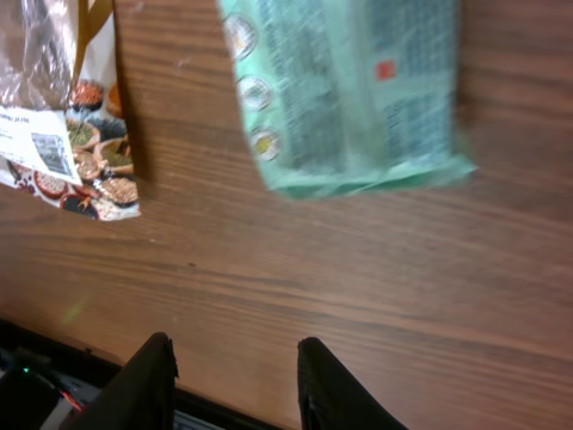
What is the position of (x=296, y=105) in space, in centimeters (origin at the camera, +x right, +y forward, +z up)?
(0.3, 13.1, 3.7)

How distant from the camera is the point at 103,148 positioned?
172 millimetres

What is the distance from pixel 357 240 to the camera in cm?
19.4

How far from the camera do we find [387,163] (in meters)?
0.132

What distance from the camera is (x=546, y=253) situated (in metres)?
0.171

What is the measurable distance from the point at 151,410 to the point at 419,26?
113 mm

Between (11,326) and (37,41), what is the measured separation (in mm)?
410

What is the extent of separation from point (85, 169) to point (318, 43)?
0.124 metres

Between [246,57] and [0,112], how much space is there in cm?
11.8

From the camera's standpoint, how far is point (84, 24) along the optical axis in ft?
0.486

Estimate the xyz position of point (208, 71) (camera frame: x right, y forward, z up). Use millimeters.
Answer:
(-33, 161, 61)

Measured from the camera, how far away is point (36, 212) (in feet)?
0.864

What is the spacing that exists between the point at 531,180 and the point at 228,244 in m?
0.146

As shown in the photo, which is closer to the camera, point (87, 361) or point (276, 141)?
point (276, 141)

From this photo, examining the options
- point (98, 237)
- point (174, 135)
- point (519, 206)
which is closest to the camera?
point (519, 206)

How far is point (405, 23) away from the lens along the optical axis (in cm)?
10.8

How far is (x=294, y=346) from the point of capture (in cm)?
26.8

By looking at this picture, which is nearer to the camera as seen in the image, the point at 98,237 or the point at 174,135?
the point at 174,135

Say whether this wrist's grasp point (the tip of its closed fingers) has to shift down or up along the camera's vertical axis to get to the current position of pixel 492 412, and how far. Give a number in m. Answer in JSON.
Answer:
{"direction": "down", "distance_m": 0.085}

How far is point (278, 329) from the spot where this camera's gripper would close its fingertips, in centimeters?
17.1

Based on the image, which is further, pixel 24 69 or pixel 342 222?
pixel 342 222

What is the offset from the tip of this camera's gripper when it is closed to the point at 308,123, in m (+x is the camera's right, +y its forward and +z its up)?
(0.017, 0.039, 0.066)

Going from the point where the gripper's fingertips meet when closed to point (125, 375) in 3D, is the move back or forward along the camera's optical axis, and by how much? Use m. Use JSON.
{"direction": "back", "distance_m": 0.026}

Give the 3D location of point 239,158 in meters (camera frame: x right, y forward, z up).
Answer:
(-0.023, 0.184, 0.027)

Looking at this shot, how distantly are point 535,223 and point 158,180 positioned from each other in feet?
0.580

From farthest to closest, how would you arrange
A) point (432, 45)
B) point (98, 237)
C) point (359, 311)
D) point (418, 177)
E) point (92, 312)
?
point (92, 312), point (98, 237), point (359, 311), point (418, 177), point (432, 45)

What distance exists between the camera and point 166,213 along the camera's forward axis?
223mm
